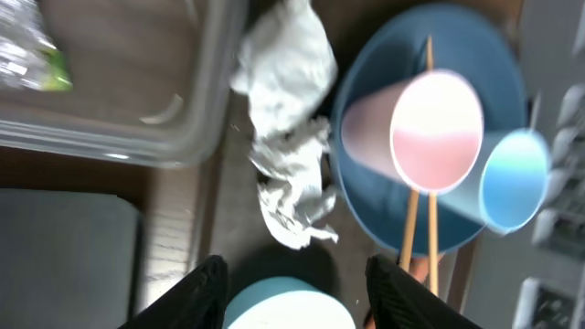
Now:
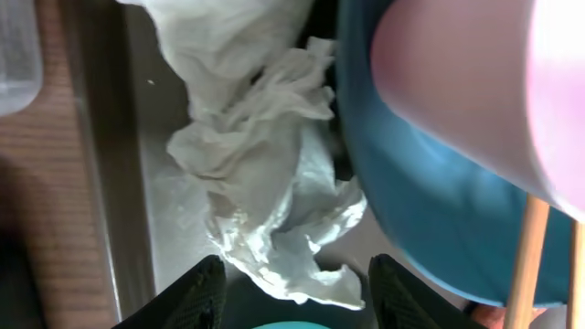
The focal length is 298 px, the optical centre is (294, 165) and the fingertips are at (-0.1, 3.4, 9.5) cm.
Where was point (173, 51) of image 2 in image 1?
[256, 115]
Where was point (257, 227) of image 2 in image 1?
[289, 198]
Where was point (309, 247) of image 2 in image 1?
[307, 220]
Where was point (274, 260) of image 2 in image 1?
[295, 217]
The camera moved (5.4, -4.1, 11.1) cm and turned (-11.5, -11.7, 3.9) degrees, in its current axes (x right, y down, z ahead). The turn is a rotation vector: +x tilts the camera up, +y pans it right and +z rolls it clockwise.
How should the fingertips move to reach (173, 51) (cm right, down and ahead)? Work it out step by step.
In image 1: (256, 115)
Lens distortion: small
With the camera's turn undone = (256, 115) rotated by (11.5, 11.7, -3.9) degrees = (311, 52)
Parallax in x = 311 - 173 = 138 px
Pixels from centre = 311 - 294 = 17 px
Depth = (focal length * move right - pixels from centre * move ahead) / parallax = (298 * 5.4 - 17 * 11.1) / 138 = (1609.2 - 188.7) / 138 = 1420.5 / 138 = 10.3 cm
Right of the camera = (x - centre x) * depth / focal length = (173 - 294) * 10.3 / 298 = -4.2 cm
Down from the camera = (y - centre y) * depth / focal length = (51 - 165) * 10.3 / 298 = -3.9 cm
From the fingertips = (right, down, depth) - fingertips = (-4.2, -3.9, 10.3) - (-0.1, 3.4, 9.5) = (-4.1, -7.3, 0.8) cm
Is that point where the fingertips would close? no
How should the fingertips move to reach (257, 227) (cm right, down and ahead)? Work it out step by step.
In image 1: (289, 198)
Lens distortion: small
With the camera's turn undone = (289, 198) rotated by (11.5, 11.7, -3.9) degrees = (351, 136)
Parallax in x = 351 - 257 = 94 px
Pixels from centre = 351 - 294 = 57 px
Depth = (focal length * move right - pixels from centre * move ahead) / parallax = (298 * 5.4 - 57 * 11.1) / 94 = (1609.2 - 632.7) / 94 = 976.5 / 94 = 10.4 cm
Right of the camera = (x - centre x) * depth / focal length = (257 - 294) * 10.4 / 298 = -1.3 cm
Down from the camera = (y - centre y) * depth / focal length = (227 - 165) * 10.4 / 298 = 2.2 cm
From the fingertips = (right, down, depth) - fingertips = (-1.3, 2.2, 10.4) - (-0.1, 3.4, 9.5) = (-1.2, -1.2, 0.9) cm
Is that point where the fingertips would close? maybe
